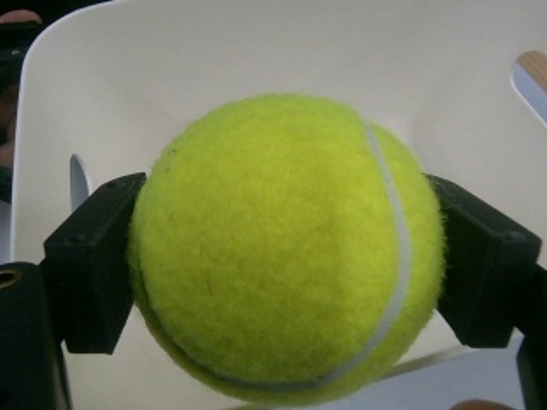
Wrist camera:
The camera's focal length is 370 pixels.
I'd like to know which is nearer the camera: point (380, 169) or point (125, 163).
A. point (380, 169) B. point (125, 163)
A
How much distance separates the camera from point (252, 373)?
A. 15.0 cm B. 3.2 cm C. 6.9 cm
C
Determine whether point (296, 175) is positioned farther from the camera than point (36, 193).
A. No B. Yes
A
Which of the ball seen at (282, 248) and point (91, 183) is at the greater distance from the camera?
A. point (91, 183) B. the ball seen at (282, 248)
A
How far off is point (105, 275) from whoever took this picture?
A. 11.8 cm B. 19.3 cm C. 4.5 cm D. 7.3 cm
D
